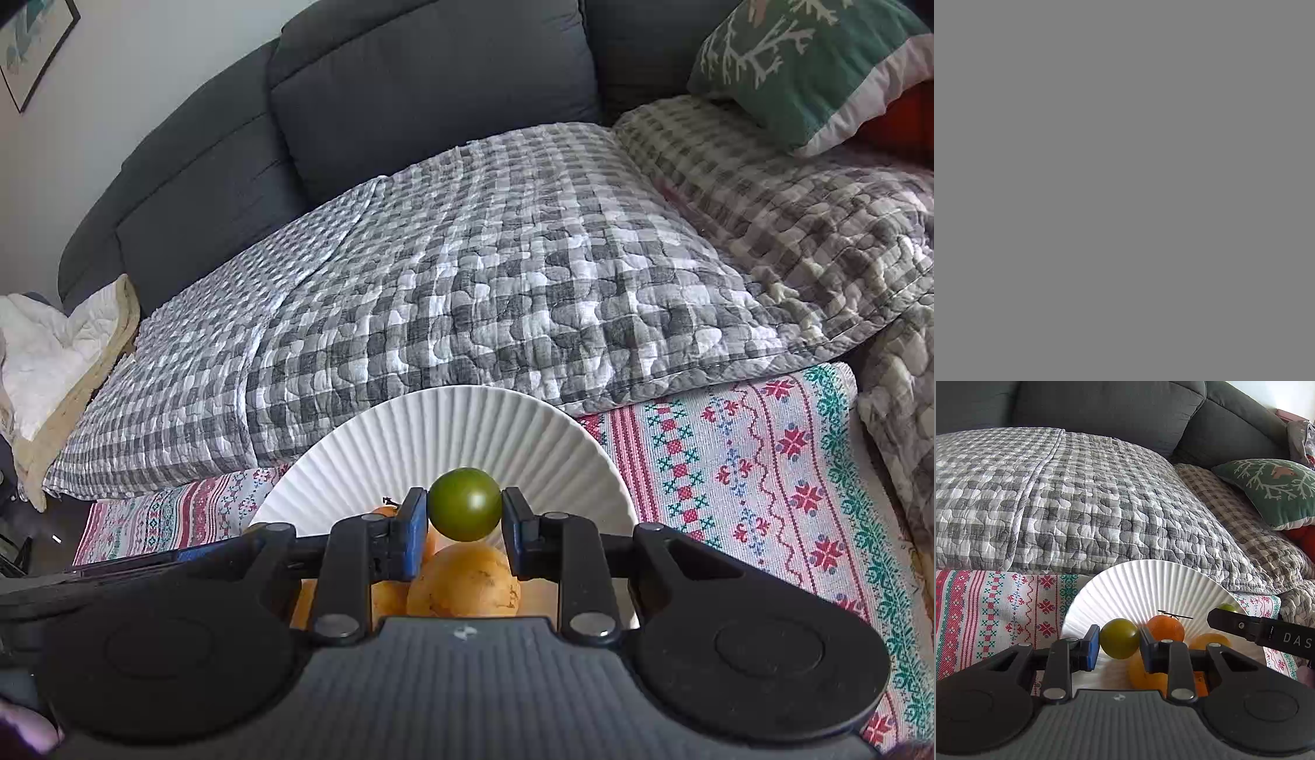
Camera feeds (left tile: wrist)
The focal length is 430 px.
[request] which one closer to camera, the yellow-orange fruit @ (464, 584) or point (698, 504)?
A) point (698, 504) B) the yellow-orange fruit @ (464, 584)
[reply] B)
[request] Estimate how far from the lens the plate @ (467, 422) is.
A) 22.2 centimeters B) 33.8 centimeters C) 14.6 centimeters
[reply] A)
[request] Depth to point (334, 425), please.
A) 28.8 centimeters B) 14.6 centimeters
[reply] A)
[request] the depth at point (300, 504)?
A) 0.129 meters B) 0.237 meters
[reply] B)
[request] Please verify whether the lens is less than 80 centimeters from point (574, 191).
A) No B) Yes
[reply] B)
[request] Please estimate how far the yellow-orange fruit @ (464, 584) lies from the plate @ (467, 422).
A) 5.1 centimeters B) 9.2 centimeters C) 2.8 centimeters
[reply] B)
